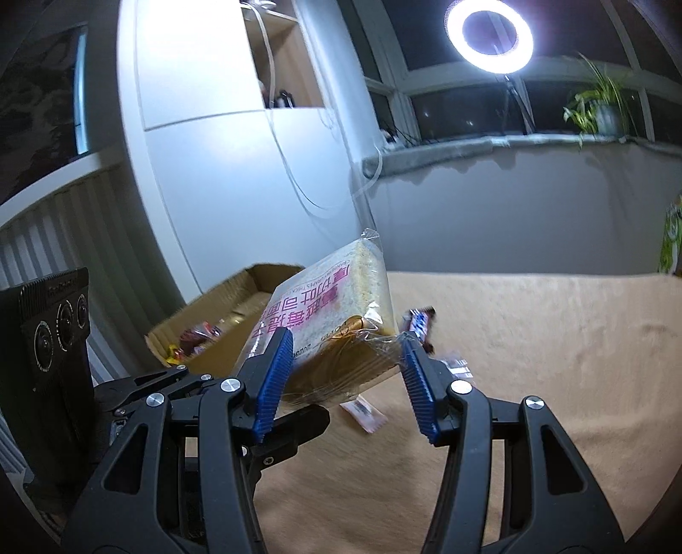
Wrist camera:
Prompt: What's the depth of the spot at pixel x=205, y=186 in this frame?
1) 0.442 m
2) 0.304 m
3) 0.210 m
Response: 1)

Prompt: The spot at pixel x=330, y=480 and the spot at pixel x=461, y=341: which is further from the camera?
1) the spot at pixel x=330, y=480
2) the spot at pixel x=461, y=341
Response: 2)

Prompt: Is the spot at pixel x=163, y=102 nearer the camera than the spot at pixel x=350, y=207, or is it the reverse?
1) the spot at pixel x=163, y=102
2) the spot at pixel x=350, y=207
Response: 1)

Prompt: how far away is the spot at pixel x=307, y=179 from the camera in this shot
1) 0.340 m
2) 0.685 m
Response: 2)

